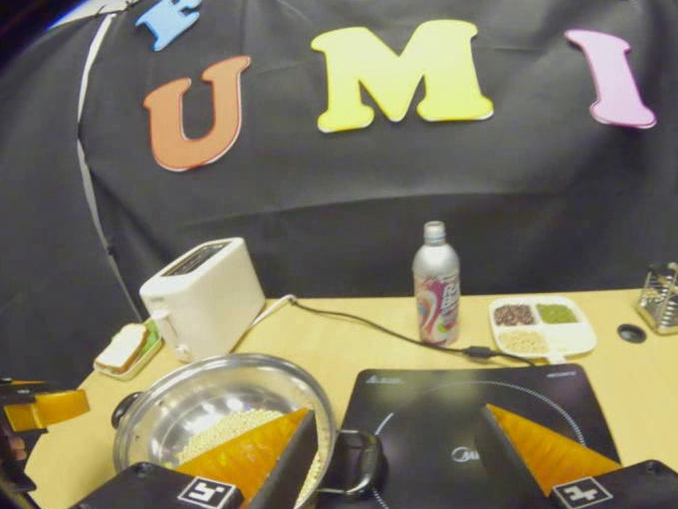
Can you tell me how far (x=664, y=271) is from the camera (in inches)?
12.59

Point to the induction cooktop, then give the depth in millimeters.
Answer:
(441, 483), 191 millimeters

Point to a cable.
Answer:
[371, 324]

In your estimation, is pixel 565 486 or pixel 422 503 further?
pixel 422 503

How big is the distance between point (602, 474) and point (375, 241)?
2.115 ft

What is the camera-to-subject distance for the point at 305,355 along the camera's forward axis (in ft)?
1.603

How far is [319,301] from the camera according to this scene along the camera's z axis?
65.4 centimetres

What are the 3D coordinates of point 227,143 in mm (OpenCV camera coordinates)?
(-268, -295, 679)

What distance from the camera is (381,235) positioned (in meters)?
0.674

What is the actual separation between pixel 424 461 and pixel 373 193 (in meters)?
0.551

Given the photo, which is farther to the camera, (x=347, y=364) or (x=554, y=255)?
(x=554, y=255)

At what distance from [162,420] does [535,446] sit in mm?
397

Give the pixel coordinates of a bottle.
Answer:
[436, 284]

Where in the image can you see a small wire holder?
(665, 297)

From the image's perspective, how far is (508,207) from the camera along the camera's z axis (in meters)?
0.577

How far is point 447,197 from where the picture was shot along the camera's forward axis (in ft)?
2.001

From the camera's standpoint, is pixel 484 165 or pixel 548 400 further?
pixel 484 165

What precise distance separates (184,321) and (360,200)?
426 millimetres

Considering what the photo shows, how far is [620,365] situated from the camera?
28.1cm

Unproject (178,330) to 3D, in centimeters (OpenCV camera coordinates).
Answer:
(-26.7, 12.8, 46.3)

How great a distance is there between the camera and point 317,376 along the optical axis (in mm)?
437
